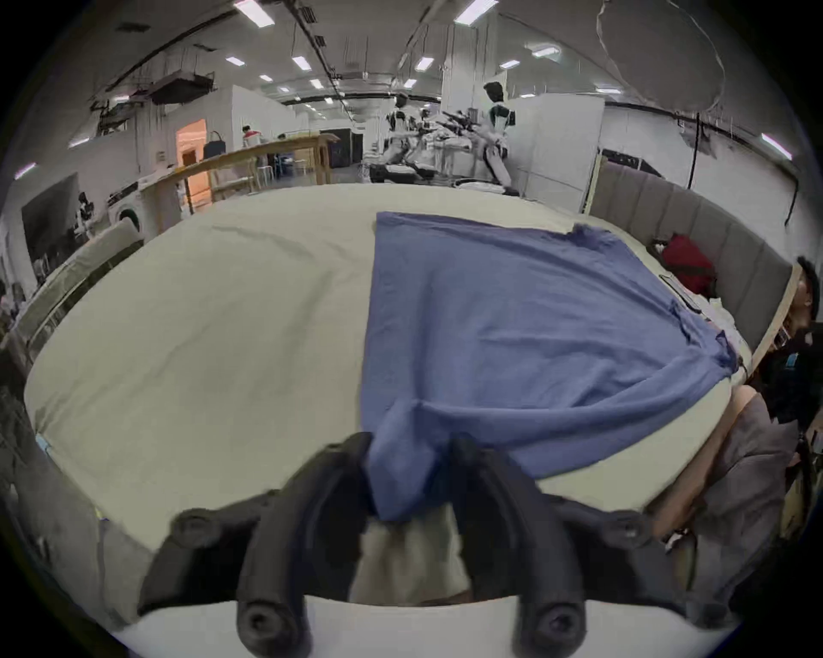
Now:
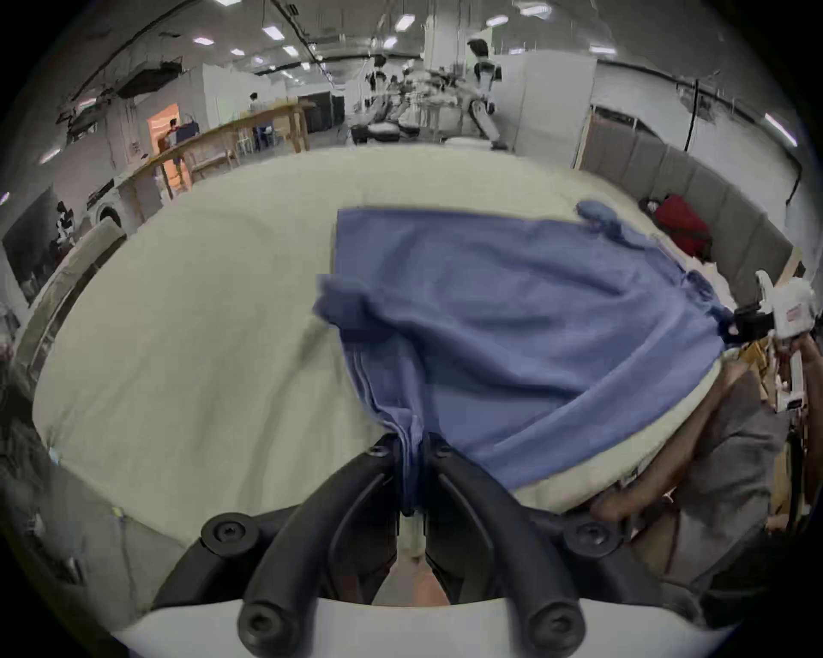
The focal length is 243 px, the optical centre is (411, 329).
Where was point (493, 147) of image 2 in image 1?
[505, 192]
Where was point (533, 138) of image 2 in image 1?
[543, 184]
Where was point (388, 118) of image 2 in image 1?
[405, 159]
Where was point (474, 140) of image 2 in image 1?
[487, 185]
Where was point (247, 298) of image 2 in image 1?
[288, 313]
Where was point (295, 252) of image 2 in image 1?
[338, 274]
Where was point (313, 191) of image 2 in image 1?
[347, 219]
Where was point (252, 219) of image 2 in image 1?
[286, 238]
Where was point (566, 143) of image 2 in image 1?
[575, 188]
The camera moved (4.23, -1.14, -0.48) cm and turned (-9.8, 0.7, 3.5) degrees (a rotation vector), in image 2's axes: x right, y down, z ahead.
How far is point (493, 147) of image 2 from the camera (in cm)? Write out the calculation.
Match in image 1: (505, 192)
Lens distortion: too large to triangulate
Depth: about 190.7 cm
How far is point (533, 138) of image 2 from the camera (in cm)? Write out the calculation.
Match in image 1: (543, 184)
Lens distortion: too large to triangulate
Depth: about 218.0 cm
